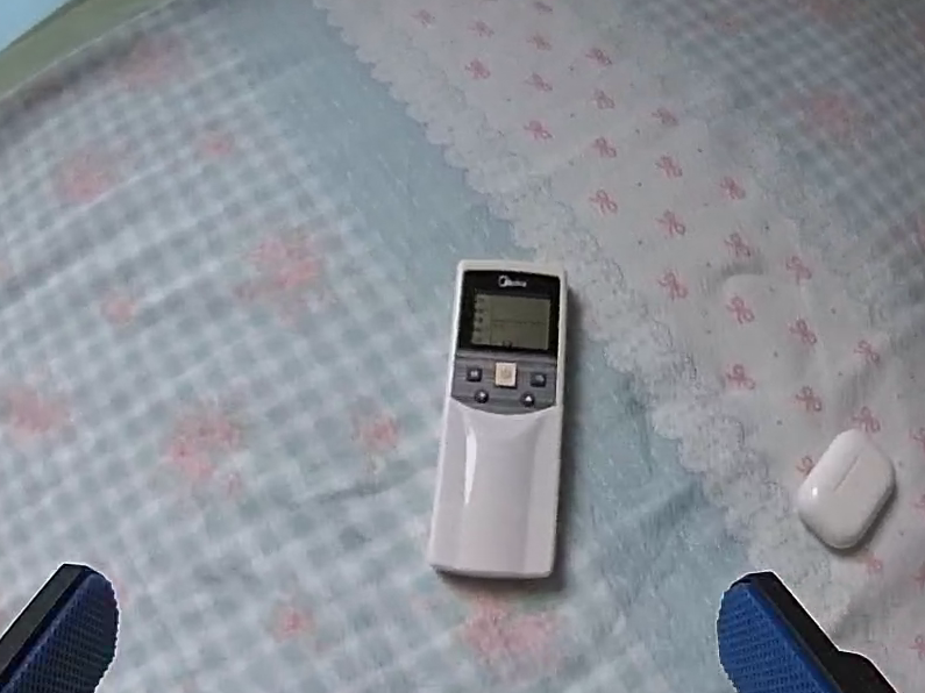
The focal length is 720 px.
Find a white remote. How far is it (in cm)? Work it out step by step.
Pixel: (500, 433)
Endpoints: (488, 577), (517, 264)
Apparent size = √((517 - 488)² + (577 - 264)²) = 314 px
True size ≈ 15.2 cm
Distance from the camera = focal length · true size / apparent size = 720 · 15.2 / 314 = 34.9 cm
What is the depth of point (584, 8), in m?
0.434
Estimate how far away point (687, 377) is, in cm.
34.7
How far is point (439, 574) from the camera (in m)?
0.323
